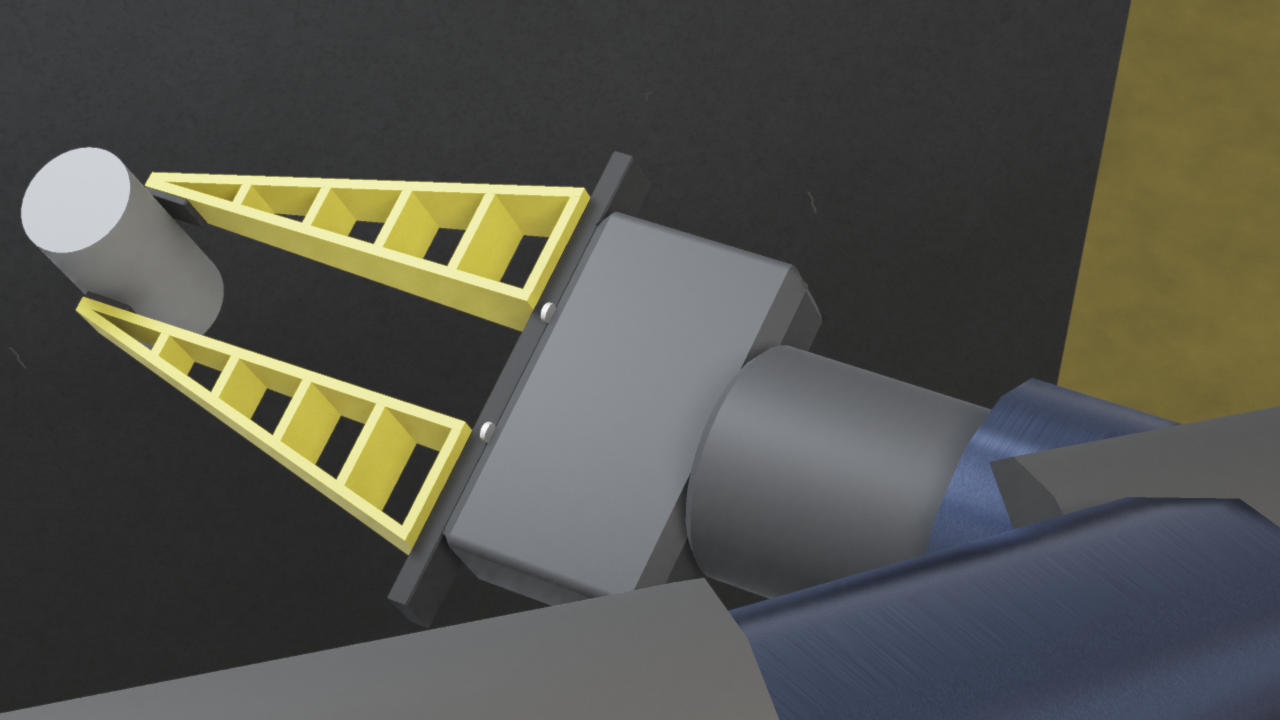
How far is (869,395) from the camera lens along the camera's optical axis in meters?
0.724

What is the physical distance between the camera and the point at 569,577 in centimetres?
73.9

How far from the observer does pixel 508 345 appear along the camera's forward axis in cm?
132.3

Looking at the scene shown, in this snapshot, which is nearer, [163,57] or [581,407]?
[581,407]

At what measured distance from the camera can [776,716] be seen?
1.515ft

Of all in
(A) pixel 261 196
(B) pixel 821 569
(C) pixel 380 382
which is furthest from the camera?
(C) pixel 380 382

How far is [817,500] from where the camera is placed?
713 millimetres

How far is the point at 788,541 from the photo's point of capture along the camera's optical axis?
718 mm

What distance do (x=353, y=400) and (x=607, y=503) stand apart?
0.080 m

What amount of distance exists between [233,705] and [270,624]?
94.5 cm

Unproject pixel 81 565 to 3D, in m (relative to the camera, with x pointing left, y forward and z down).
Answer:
(0.237, 1.335, 0.087)

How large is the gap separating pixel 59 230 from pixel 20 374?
1.478 feet

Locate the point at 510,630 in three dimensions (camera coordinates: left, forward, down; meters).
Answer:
(0.020, 0.481, 0.041)

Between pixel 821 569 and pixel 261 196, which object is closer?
pixel 821 569

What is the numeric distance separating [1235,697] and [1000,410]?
11.5cm

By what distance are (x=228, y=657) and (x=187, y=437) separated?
0.148 m

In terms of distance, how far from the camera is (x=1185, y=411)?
238.4 cm

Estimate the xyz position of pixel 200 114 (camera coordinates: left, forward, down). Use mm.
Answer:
(165, 1181, -92)

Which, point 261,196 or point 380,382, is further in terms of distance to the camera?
point 380,382

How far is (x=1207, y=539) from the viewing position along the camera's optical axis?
2.076 feet

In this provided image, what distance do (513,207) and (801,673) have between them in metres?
0.291

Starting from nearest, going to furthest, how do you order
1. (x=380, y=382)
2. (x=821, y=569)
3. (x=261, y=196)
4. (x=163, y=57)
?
(x=821, y=569) → (x=261, y=196) → (x=163, y=57) → (x=380, y=382)

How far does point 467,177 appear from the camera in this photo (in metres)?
1.247
